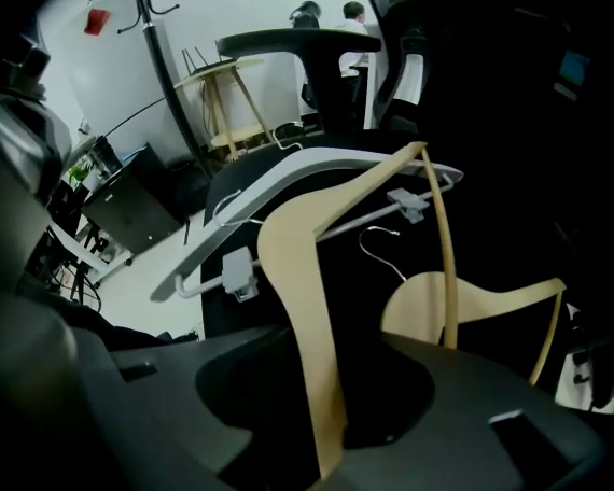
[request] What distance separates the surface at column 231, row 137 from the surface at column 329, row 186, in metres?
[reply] It comes to 1.044 metres.
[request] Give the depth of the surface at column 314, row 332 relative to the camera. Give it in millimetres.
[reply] Roughly 93 millimetres.
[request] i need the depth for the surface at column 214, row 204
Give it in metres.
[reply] Roughly 0.204 metres from the viewpoint.
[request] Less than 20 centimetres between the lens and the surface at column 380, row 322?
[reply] Yes.
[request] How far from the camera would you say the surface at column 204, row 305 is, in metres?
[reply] It's 0.139 metres away.
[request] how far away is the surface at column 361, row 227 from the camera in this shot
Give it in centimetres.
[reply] Around 16.1 centimetres.
